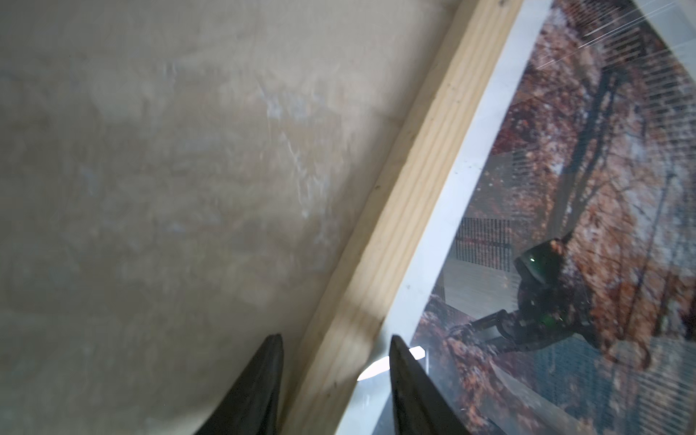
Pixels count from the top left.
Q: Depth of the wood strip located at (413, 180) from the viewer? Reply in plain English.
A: In this image, the depth of the wood strip located at (413, 180) is roughly 3.8 inches.
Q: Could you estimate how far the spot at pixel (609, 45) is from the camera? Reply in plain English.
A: The range from the camera to the spot at pixel (609, 45) is 6.2 inches.
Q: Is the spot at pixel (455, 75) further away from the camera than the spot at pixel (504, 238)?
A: No
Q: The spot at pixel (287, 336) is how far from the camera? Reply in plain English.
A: In camera coordinates, the spot at pixel (287, 336) has a depth of 3.9 inches.
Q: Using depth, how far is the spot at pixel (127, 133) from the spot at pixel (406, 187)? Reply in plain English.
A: A straight line from the spot at pixel (127, 133) to the spot at pixel (406, 187) would be 4.0 inches long.
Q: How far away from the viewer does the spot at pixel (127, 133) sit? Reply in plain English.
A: The distance from the camera to the spot at pixel (127, 133) is 3.3 inches.
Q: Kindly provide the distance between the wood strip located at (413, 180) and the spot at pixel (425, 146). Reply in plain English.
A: In the real scene, the wood strip located at (413, 180) and the spot at pixel (425, 146) are separated by 0.6 inches, point to point.
